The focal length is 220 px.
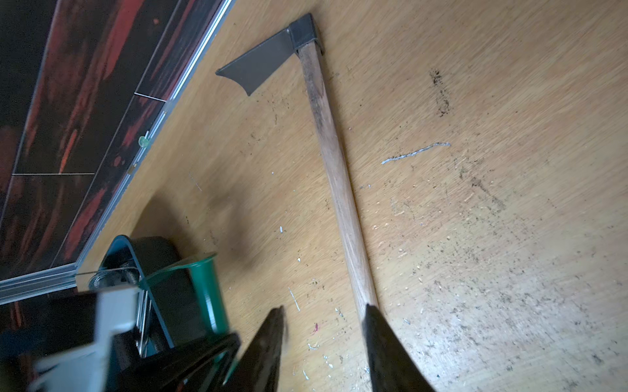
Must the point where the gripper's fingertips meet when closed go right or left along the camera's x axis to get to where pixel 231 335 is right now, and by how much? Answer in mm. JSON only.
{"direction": "left", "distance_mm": 90}

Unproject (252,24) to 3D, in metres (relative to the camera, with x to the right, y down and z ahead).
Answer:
(-0.096, -0.232, 0.322)

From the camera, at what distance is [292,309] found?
0.290 m

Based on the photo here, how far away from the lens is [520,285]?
7.22 inches

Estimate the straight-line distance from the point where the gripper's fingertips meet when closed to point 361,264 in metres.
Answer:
0.145

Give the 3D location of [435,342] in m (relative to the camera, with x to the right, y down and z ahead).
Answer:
(0.114, 0.135, 0.214)

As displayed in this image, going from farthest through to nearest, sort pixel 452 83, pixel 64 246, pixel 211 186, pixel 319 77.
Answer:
pixel 64 246 > pixel 211 186 > pixel 319 77 > pixel 452 83

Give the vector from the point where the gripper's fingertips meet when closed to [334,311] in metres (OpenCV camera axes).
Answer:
(0.019, 0.079, 0.166)

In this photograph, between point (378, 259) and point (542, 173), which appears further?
point (378, 259)

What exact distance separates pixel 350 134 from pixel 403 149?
0.060 meters

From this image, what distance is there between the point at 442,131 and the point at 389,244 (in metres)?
0.116

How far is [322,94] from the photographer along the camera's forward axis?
0.789ft

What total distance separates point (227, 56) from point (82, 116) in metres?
0.282

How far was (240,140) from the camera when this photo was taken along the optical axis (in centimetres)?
33.4

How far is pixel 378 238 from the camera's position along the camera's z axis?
0.238 m

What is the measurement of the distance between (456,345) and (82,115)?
2.054ft

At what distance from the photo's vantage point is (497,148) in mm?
190

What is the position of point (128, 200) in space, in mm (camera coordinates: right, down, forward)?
(-440, 13, 509)

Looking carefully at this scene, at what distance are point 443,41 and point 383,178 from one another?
13.1 centimetres

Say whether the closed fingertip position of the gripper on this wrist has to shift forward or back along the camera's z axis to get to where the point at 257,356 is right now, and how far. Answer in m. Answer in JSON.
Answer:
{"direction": "back", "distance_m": 0.027}

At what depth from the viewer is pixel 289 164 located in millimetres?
291

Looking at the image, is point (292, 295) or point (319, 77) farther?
point (292, 295)

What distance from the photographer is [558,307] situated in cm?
17.2

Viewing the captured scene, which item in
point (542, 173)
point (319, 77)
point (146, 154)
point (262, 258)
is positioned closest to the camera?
point (542, 173)

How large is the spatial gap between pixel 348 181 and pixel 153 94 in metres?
0.433

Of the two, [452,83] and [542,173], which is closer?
[542,173]

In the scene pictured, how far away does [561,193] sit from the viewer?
0.171 m
